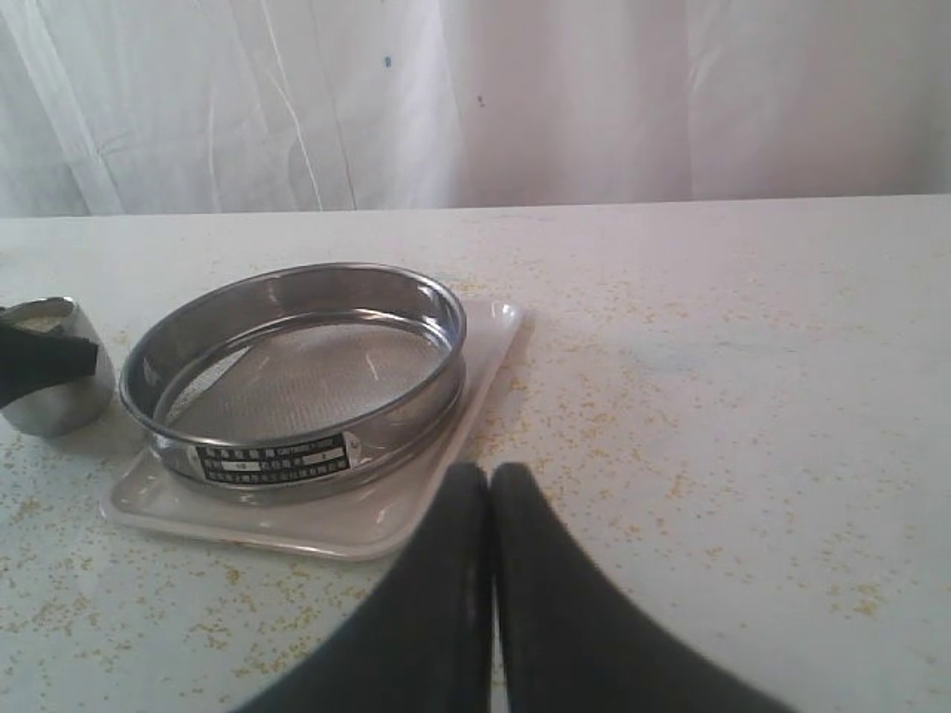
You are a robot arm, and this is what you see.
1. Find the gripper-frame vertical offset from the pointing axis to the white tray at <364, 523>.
Down: 15.3 cm.
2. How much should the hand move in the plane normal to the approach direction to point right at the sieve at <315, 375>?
Left: 10.6 cm; down: 13.2 cm.
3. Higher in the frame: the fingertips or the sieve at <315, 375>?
The sieve at <315, 375>.
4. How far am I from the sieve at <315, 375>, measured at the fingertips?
Approximately 39.6 cm.
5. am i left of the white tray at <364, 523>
No.
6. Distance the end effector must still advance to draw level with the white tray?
Approximately 21.8 cm.
